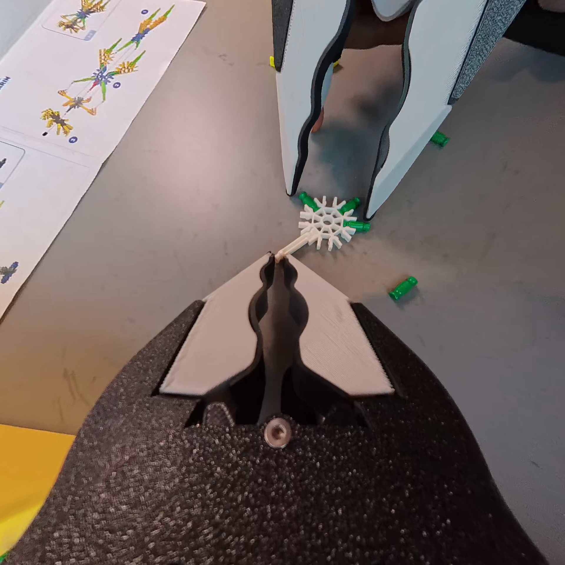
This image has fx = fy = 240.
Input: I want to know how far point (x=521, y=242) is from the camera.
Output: Looks like 6.0 inches.
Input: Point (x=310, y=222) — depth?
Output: About 6.4 inches.
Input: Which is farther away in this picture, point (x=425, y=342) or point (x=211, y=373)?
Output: Point (x=425, y=342), I'd say.
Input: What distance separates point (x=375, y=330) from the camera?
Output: Close to 3.3 inches.
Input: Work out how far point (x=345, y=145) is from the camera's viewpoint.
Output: Approximately 7.0 inches.
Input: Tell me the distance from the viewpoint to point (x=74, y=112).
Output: It's about 7.8 inches away.
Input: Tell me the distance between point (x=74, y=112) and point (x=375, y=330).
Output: Just about 11.1 inches.
